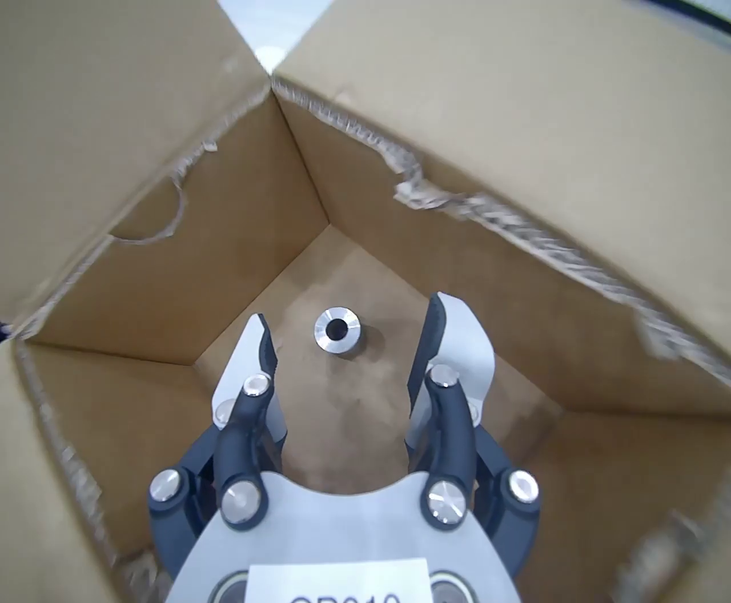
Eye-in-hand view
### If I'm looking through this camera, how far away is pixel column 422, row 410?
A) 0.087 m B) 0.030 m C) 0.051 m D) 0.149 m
A) 0.087 m

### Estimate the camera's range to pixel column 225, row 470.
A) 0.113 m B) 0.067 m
B) 0.067 m

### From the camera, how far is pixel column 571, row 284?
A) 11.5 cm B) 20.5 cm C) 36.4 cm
A) 11.5 cm

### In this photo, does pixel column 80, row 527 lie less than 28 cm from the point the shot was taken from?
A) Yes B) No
A) Yes

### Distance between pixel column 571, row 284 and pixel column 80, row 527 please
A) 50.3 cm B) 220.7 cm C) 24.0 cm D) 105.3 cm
C) 24.0 cm

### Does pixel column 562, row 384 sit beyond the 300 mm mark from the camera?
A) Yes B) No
B) No

